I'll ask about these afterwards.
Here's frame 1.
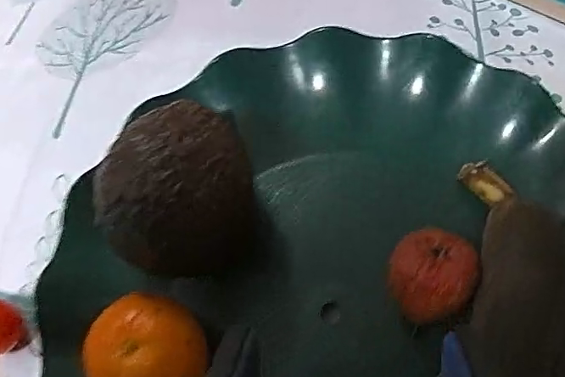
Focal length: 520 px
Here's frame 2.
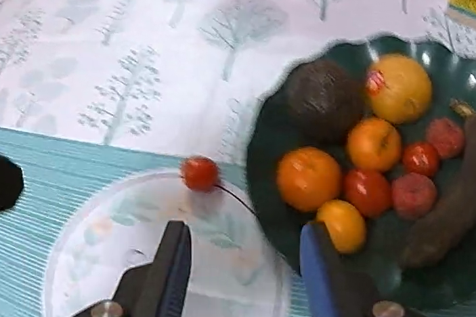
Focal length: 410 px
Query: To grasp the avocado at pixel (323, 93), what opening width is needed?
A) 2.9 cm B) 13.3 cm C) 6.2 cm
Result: C)
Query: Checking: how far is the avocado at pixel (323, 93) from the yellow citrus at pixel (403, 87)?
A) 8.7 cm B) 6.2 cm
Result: B)
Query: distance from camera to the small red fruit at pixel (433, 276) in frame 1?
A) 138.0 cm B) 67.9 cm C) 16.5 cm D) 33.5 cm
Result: C)
